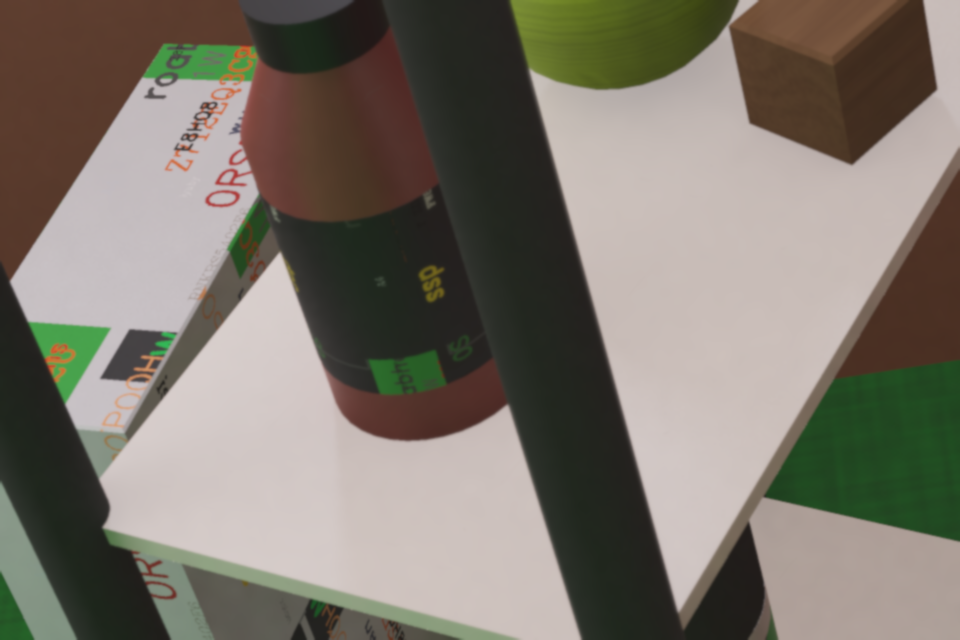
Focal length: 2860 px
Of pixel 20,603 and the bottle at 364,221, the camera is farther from pixel 20,603.
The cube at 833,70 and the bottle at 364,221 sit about 0.128 meters from each other.
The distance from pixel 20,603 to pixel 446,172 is 0.369 meters.
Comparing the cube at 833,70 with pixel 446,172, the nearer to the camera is pixel 446,172.
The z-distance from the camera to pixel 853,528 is 0.949 meters.
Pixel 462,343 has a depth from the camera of 0.636 meters.
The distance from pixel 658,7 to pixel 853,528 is 0.306 meters.
